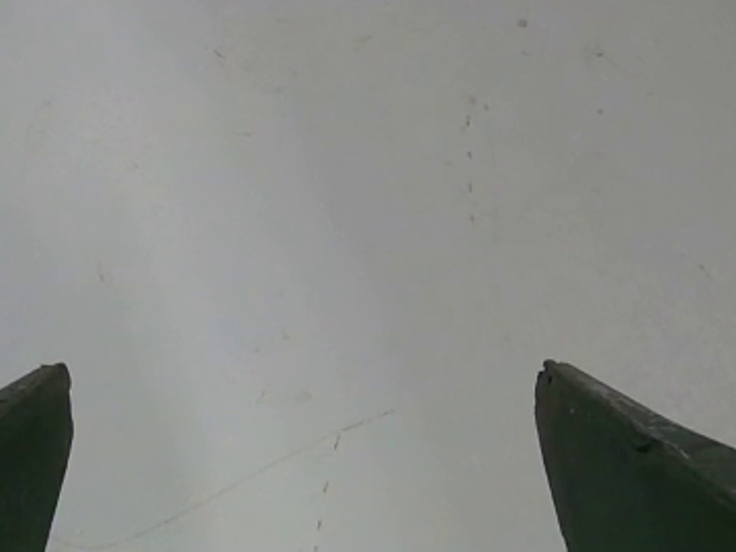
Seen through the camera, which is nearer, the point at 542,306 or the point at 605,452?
the point at 605,452

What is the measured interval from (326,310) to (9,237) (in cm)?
14.6

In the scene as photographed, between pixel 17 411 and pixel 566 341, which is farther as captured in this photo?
pixel 566 341

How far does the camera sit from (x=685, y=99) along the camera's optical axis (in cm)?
38.4

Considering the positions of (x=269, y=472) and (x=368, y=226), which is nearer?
(x=269, y=472)

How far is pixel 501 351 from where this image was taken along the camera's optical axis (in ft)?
1.159

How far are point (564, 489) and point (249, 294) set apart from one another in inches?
9.15

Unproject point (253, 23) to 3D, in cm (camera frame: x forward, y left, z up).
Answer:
(37.7, 5.5, 11.9)

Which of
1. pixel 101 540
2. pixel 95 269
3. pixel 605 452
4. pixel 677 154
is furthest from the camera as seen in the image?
pixel 677 154

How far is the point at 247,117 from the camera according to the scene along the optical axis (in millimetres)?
367

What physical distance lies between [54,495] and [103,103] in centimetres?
26.4

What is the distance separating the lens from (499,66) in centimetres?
38.1

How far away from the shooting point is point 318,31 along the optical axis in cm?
37.8

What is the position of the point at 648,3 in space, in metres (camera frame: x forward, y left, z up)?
(0.393, -0.133, 0.130)

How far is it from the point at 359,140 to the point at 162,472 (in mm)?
171

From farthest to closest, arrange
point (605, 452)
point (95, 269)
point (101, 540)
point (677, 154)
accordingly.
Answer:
1. point (677, 154)
2. point (95, 269)
3. point (101, 540)
4. point (605, 452)

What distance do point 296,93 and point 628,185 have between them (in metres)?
0.158

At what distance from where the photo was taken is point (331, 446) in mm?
340

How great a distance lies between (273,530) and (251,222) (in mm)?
133

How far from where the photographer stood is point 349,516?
33.5cm

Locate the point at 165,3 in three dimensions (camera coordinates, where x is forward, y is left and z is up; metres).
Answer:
(0.376, 0.097, 0.130)

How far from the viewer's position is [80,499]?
327 millimetres

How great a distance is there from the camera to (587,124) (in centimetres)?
37.8
